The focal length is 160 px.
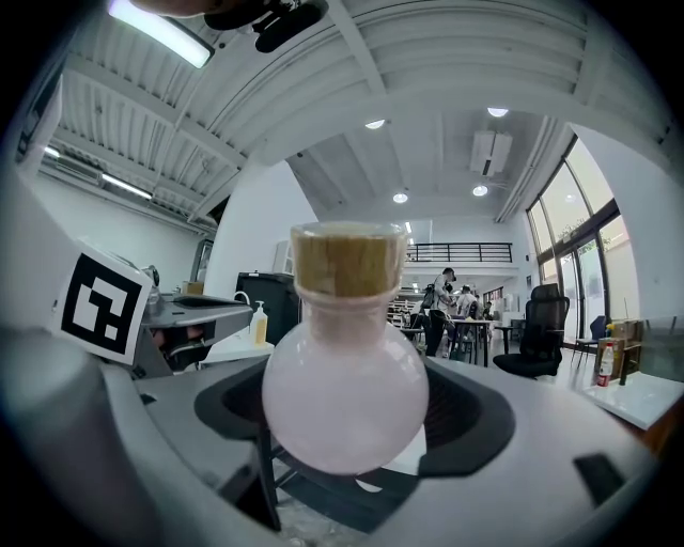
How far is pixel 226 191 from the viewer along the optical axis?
2.085 meters

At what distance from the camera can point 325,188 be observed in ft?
20.379

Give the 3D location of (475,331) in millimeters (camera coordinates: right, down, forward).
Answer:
(2049, 881, 2054)

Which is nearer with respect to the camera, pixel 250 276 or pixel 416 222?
pixel 250 276

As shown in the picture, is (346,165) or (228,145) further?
(346,165)

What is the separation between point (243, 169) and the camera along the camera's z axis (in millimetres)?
1555

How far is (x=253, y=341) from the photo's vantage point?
89.5cm

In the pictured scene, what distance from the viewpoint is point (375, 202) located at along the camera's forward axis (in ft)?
21.184

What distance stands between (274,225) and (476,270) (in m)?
6.592

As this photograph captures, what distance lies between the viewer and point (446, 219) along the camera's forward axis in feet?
18.352

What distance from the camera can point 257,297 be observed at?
1423 millimetres

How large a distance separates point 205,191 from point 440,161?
633.1 cm

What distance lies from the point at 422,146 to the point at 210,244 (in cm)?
598.5

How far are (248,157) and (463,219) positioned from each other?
7031mm

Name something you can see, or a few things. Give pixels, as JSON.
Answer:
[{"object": "bottle", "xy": [345, 384]}]

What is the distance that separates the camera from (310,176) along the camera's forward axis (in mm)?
5634

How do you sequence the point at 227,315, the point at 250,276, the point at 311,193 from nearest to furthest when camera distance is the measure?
the point at 227,315
the point at 250,276
the point at 311,193

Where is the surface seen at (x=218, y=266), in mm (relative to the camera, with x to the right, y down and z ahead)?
(-1197, -87, 1309)
